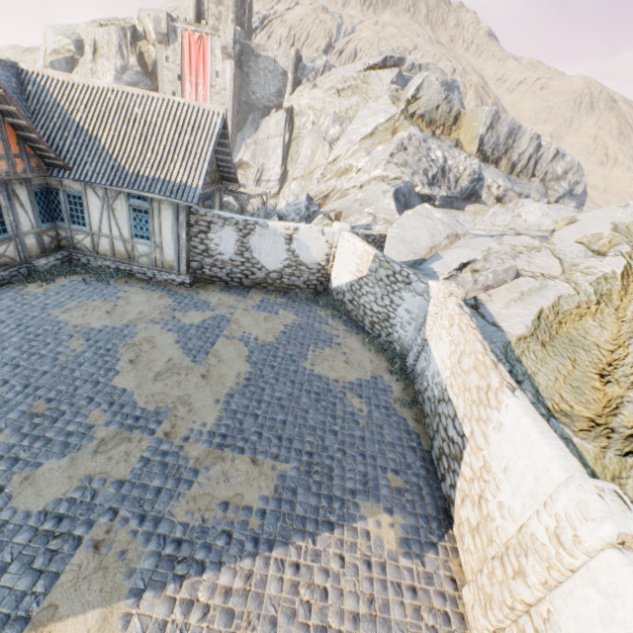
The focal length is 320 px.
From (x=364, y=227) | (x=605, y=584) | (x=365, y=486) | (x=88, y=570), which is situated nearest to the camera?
(x=605, y=584)

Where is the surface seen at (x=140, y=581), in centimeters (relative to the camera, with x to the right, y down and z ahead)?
(-264, 398, 476)

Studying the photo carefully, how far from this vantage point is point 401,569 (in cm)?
555

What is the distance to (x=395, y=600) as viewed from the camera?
514 centimetres

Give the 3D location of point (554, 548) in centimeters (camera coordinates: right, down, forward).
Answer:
(291, 283, 387)

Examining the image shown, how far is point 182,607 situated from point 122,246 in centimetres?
1193

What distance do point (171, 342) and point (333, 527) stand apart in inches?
269

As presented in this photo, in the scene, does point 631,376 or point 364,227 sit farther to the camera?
point 364,227

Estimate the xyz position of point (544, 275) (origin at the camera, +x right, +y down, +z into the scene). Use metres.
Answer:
(8.11, -1.46, 11.27)

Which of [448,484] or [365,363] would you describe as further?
[365,363]

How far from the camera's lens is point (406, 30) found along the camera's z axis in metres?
73.8

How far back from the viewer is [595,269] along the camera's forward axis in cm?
1098

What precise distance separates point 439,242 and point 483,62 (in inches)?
3643

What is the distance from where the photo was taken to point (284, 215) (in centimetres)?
2236

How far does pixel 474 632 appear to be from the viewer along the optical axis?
4.94 meters

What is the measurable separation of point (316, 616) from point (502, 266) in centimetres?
1093

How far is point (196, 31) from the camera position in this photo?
116ft

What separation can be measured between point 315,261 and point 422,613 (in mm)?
11368

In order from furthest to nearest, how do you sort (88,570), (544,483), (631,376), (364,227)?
(364,227), (631,376), (88,570), (544,483)

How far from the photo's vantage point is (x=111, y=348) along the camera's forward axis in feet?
29.4

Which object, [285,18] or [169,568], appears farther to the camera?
[285,18]

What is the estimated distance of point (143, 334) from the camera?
9.75m

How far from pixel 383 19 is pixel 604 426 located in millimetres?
105150
